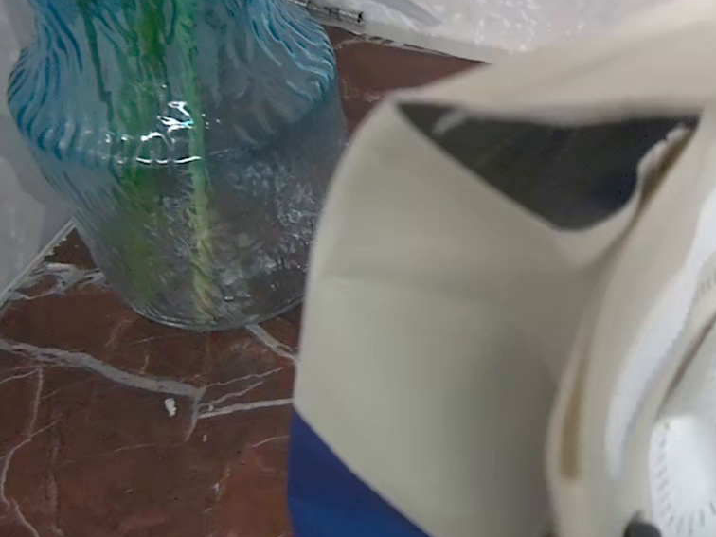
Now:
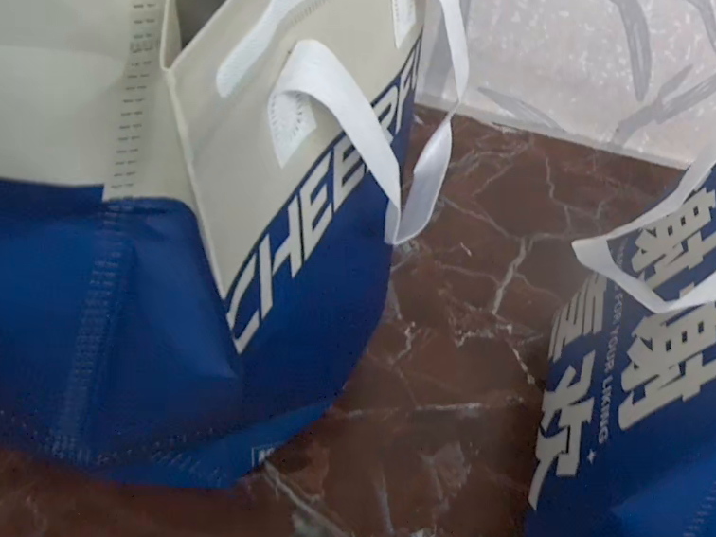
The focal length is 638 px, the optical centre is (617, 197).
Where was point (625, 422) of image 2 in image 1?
out of view
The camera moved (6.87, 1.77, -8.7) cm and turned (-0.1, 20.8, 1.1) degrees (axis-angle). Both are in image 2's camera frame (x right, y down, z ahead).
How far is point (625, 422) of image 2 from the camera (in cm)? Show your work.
In image 1: out of view, so can't triangulate
Estimated depth ≈ 30.0 cm
